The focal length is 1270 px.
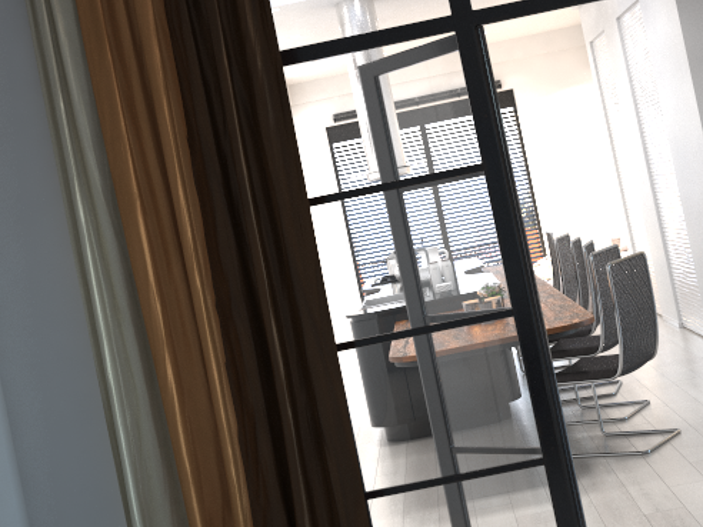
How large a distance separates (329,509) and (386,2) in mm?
1719

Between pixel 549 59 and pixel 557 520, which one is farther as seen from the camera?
pixel 549 59

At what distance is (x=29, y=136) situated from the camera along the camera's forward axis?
422cm

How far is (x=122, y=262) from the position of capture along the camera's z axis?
13.7 feet

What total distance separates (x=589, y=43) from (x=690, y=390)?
5.27 m

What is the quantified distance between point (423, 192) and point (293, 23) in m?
0.74

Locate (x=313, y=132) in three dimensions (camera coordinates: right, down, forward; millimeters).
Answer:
(-132, -458, 4392)

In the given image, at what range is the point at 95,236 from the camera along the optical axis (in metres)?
4.18

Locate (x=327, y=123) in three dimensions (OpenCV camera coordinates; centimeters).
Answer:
(-8, -49, 439)

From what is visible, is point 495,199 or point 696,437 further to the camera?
point 696,437

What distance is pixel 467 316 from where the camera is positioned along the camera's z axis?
4396mm

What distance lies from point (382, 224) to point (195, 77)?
832 mm

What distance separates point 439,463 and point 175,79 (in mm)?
1595

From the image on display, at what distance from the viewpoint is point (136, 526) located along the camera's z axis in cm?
413

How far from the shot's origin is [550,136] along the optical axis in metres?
16.8

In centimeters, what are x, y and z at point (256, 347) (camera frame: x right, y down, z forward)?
(-31, 27, 412)

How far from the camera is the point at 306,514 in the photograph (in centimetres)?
407

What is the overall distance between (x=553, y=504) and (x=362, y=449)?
69cm

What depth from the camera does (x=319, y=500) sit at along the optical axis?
4110 mm

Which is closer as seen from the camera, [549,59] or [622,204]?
[622,204]

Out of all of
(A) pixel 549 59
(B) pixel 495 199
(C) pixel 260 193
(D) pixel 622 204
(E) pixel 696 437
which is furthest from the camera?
(A) pixel 549 59

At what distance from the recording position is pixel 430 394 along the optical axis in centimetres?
442

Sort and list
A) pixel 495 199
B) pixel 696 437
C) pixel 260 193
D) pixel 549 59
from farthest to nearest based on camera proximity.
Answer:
pixel 549 59 → pixel 696 437 → pixel 495 199 → pixel 260 193
